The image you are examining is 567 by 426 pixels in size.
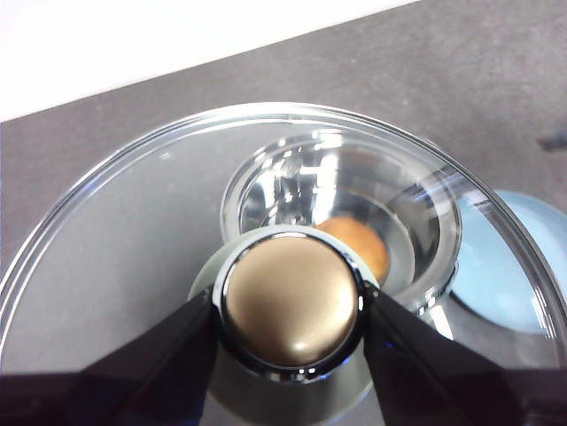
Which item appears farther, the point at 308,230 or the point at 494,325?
the point at 494,325

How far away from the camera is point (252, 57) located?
2.607ft

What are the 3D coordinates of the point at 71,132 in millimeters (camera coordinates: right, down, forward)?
(-374, -138, 692)

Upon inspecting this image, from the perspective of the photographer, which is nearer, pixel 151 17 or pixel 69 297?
pixel 69 297

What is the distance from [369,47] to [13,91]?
0.649 meters

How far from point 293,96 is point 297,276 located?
0.652 metres

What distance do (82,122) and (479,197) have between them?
0.711 meters

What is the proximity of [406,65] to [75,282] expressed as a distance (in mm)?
664

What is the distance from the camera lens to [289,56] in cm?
79.3

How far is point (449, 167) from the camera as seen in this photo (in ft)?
0.602

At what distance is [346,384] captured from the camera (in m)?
0.118

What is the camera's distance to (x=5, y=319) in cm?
15.0

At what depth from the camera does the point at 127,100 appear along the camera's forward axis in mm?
740

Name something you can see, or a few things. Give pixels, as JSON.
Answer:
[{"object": "potato", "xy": [362, 248]}, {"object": "glass lid", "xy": [134, 231]}]

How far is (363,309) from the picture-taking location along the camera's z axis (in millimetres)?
116

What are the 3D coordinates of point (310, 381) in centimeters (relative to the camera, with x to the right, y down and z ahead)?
(0.5, 4.3, 10.3)

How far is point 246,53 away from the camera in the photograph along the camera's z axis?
0.804m

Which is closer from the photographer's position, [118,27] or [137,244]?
[137,244]
